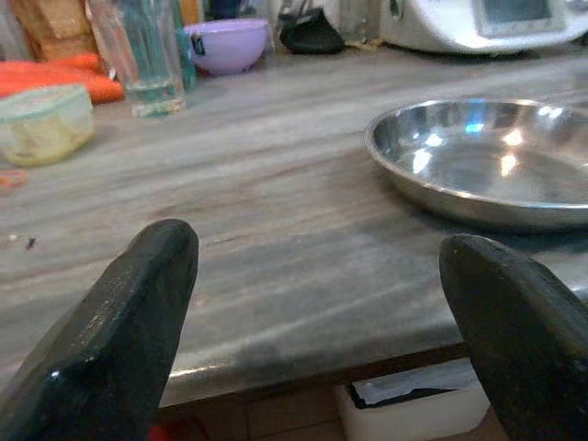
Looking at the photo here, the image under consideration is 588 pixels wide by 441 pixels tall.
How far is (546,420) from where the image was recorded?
6.2 cm

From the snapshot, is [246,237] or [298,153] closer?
[246,237]

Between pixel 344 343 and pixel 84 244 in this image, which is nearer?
pixel 344 343

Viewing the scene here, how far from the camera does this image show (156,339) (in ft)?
0.238

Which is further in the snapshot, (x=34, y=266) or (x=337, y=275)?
(x=34, y=266)

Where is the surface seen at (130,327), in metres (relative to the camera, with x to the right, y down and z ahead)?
(-0.027, 0.018, 0.062)

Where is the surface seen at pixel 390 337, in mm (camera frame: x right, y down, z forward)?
(37, 46, 145)

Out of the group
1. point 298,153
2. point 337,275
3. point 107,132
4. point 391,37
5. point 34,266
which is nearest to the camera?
point 337,275

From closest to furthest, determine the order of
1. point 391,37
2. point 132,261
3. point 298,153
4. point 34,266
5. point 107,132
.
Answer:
point 132,261 < point 34,266 < point 298,153 < point 107,132 < point 391,37

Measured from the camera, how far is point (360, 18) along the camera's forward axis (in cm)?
68.0

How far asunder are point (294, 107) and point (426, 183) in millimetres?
247

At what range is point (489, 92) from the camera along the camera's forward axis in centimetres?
38.9

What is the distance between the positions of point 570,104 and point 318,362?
0.354 m

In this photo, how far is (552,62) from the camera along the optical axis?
473 mm

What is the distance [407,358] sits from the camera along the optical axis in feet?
0.489

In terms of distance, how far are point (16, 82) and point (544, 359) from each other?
576 millimetres

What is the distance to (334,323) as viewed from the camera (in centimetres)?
14.9

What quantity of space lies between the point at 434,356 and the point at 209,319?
9.4cm

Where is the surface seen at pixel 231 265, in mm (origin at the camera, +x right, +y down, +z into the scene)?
(-31, 22, 183)

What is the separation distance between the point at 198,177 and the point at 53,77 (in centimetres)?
33.6

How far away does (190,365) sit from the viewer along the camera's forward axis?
13.9 centimetres

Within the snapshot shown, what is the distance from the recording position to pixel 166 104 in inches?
15.91

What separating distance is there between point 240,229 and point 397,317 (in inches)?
3.93
